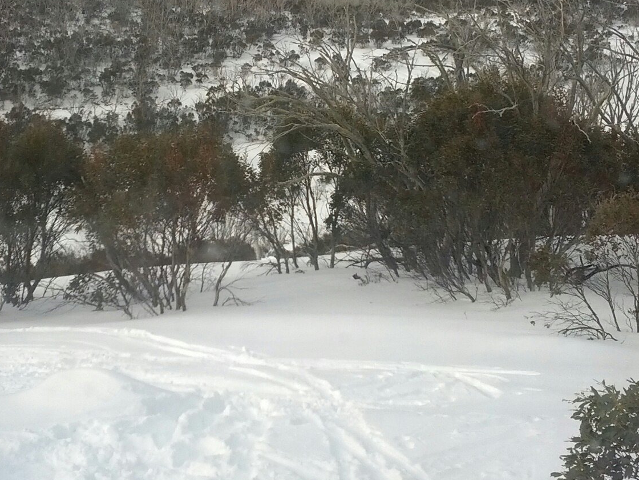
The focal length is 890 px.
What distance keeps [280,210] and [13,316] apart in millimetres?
5801

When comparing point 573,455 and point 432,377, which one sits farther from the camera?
point 432,377

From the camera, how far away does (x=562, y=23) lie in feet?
52.1

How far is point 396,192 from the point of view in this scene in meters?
14.4

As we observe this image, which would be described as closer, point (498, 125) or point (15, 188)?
point (498, 125)

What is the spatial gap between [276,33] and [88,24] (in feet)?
28.0

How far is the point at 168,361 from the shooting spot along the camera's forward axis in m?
10.5

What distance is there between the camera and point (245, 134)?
29.7 m

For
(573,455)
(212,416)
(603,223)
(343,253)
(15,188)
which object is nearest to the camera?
(573,455)

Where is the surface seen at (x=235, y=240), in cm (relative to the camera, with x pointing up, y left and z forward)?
(0, 163, 1718)

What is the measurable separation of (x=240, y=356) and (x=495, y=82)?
21.6ft

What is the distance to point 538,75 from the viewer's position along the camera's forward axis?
16.2 meters

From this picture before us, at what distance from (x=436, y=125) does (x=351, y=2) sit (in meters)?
27.6

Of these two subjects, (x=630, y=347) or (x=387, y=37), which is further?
(x=387, y=37)

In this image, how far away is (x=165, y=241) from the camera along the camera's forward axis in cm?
1533

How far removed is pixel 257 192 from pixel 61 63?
2108 centimetres

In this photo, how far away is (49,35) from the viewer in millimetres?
36748

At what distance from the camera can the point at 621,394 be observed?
15.5 feet

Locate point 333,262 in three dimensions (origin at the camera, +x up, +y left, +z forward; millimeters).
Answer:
(-478, -291, 19314)

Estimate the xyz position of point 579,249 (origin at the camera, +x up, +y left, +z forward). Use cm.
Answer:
(-13, -392, 1387)

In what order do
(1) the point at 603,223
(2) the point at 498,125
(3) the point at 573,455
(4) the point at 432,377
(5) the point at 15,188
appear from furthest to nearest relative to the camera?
(5) the point at 15,188
(2) the point at 498,125
(1) the point at 603,223
(4) the point at 432,377
(3) the point at 573,455

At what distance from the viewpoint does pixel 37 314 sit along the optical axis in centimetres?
1753

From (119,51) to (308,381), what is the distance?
97.1 ft
